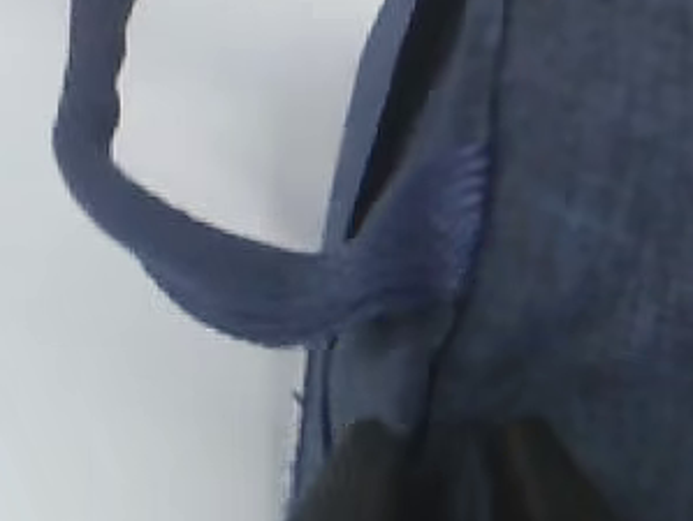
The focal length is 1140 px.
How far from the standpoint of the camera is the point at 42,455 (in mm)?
316

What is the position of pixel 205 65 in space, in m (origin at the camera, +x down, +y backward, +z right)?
(-0.063, -0.368, -0.045)

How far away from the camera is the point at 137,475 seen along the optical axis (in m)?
0.31

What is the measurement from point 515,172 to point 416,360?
23mm

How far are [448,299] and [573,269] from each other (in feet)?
0.05

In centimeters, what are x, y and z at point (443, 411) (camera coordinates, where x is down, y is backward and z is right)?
(1.5, -11.7, 1.0)

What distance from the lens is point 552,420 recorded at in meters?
0.12

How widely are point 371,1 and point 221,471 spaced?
0.527ft

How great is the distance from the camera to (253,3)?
0.38 m

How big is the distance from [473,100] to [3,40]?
11.13 inches

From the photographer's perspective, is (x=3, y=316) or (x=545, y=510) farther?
(x=3, y=316)

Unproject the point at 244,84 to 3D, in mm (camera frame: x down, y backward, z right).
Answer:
(-56, -364, -32)

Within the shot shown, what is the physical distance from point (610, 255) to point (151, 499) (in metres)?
0.21

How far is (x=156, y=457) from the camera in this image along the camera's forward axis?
1.031 feet

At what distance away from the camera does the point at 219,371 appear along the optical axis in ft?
1.06

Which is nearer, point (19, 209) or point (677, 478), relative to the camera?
point (677, 478)

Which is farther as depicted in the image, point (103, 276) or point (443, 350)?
point (103, 276)

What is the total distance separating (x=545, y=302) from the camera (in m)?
0.12

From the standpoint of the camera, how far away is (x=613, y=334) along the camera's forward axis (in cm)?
12.2

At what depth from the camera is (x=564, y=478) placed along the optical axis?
0.335ft

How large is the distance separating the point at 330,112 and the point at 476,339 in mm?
247
